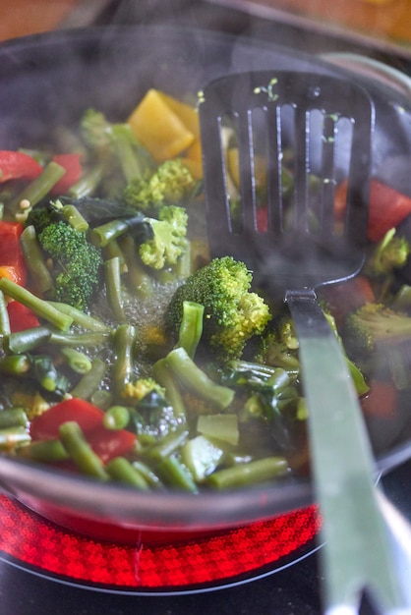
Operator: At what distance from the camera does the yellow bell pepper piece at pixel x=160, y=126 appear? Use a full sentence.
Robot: The depth of the yellow bell pepper piece at pixel x=160, y=126 is 49.6 centimeters.
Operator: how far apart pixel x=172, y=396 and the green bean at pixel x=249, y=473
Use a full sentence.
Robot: Taking depth into account, pixel x=172, y=396 and the green bean at pixel x=249, y=473 are 4.7 centimeters apart.
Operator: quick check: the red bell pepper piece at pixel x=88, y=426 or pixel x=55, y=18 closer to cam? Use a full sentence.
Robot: Between the red bell pepper piece at pixel x=88, y=426 and pixel x=55, y=18, the one closer to the camera is the red bell pepper piece at pixel x=88, y=426.
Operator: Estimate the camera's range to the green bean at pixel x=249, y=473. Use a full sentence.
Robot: In camera coordinates, the green bean at pixel x=249, y=473 has a depth of 34.2 centimeters.
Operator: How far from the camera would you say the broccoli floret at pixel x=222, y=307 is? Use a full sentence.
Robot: Measured from the camera, the broccoli floret at pixel x=222, y=307 is 38.6 centimeters away.
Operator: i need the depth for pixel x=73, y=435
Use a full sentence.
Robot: In camera coordinates, pixel x=73, y=435 has a depth of 33.6 centimeters.
